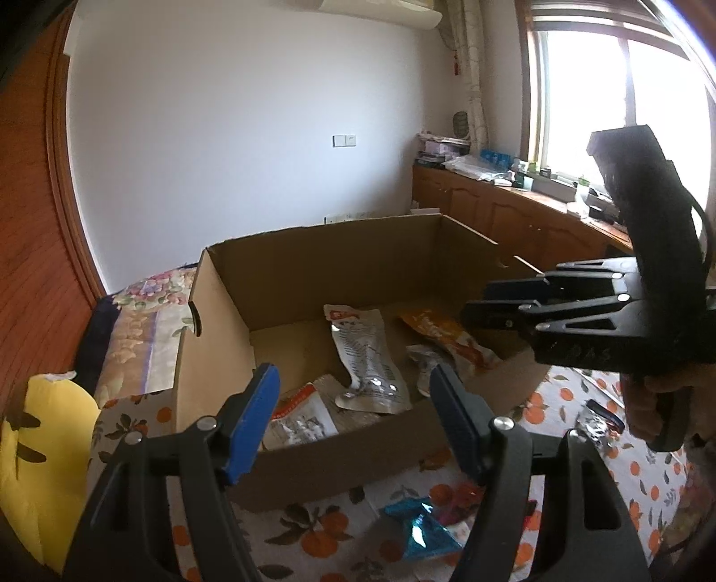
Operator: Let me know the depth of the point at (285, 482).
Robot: 12.4 cm.
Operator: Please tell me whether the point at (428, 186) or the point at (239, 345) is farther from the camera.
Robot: The point at (428, 186).
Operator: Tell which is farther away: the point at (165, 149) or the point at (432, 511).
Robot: The point at (165, 149).
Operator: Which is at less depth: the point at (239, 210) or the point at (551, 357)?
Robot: The point at (551, 357).
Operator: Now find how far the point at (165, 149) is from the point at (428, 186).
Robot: 188.6 cm.
